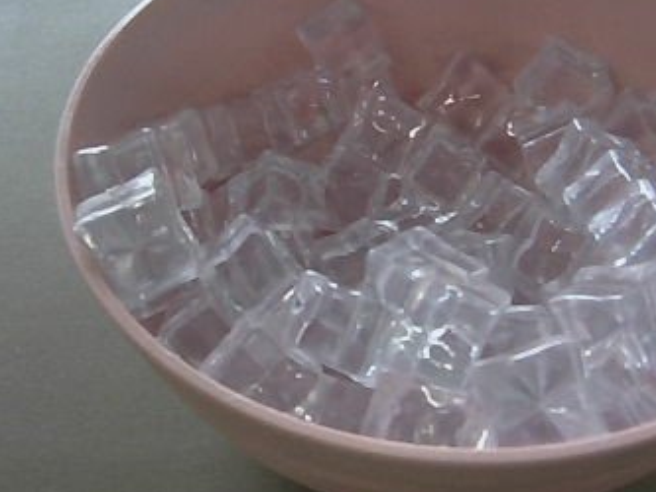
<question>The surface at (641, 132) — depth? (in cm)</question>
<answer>~28 centimeters</answer>
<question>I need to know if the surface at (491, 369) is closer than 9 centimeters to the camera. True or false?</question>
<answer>false</answer>
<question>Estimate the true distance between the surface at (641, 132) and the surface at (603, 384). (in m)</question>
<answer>~0.10 meters</answer>
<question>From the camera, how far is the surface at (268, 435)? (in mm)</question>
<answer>~189 millimeters</answer>
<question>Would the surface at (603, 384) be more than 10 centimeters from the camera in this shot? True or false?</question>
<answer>true</answer>
